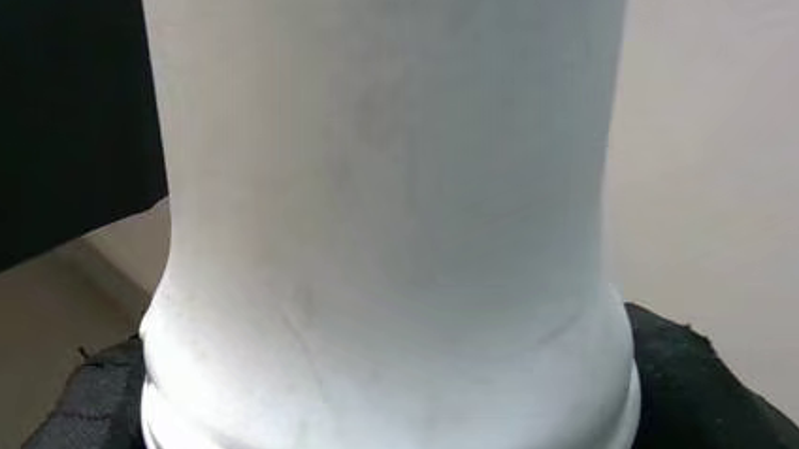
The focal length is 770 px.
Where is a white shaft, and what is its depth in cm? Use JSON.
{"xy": [391, 404], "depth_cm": 5.9}
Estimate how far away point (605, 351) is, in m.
0.07
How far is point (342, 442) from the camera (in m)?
0.06
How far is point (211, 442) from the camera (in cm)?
6.3
